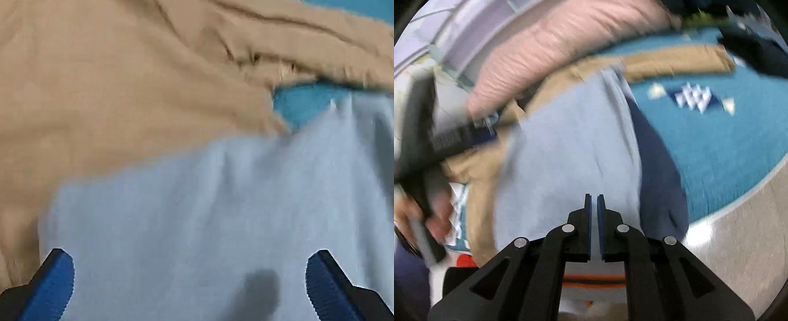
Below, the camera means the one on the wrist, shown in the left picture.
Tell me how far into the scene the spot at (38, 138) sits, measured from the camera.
22.2 cm.
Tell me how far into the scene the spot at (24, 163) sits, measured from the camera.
21.0 cm.
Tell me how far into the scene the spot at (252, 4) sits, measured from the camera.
34.8 cm.
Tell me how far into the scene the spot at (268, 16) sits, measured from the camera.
34.4 cm.
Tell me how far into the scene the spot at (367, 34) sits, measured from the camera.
38.7 cm.
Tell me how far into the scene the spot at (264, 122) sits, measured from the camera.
27.5 cm.
